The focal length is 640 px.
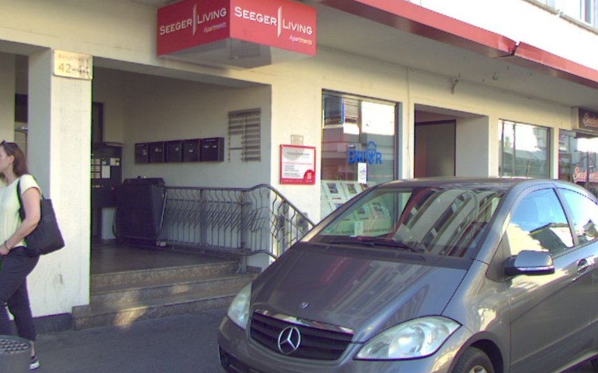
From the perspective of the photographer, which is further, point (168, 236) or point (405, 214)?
point (168, 236)

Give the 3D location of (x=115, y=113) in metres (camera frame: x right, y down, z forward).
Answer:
(-3.12, -1.20, 10.61)

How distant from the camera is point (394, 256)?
4.02 m

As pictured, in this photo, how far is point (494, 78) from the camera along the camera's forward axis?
40.3ft

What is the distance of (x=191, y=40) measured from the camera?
6341 mm

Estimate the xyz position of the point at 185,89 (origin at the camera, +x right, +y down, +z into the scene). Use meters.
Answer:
(-1.72, -1.40, 9.53)

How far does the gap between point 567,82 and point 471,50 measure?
398 centimetres

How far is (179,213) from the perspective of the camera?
31.4 feet

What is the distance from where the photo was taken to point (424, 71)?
10945mm

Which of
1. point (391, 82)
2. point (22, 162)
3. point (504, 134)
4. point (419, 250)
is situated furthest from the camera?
point (504, 134)

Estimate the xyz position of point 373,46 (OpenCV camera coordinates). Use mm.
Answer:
(1042, -1924, 9326)

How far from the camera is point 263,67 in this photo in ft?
26.6

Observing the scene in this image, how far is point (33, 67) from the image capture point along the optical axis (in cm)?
623

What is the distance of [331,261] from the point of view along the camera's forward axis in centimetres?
421

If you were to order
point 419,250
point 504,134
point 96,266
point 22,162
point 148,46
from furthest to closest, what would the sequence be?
point 504,134, point 96,266, point 148,46, point 22,162, point 419,250

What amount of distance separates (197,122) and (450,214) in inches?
189

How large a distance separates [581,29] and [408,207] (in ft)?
39.5

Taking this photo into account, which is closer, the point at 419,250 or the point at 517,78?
the point at 419,250

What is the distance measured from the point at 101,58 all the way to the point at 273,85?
2380 millimetres

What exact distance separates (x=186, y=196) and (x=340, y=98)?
361 centimetres

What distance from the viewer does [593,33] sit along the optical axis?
16477 millimetres

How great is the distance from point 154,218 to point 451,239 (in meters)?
5.83
